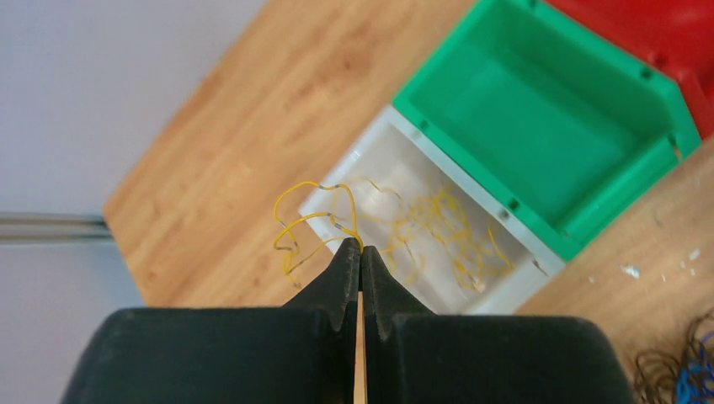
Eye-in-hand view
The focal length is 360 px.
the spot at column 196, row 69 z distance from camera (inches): 18.5
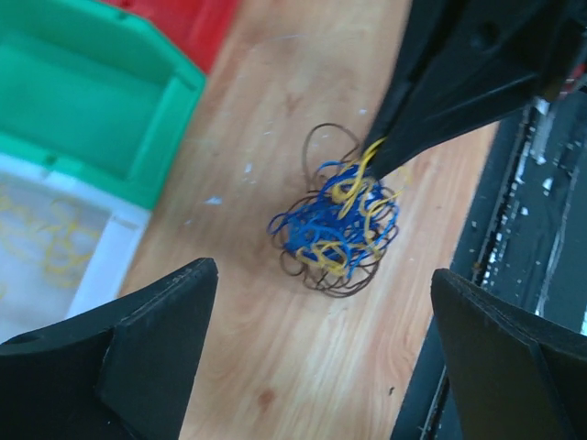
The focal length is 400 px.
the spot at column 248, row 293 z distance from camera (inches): 13.5
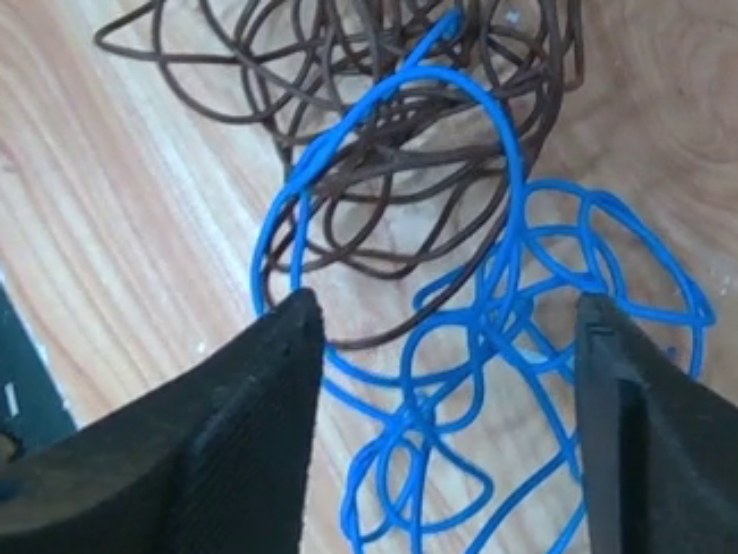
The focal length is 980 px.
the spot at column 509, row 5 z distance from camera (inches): 7.9
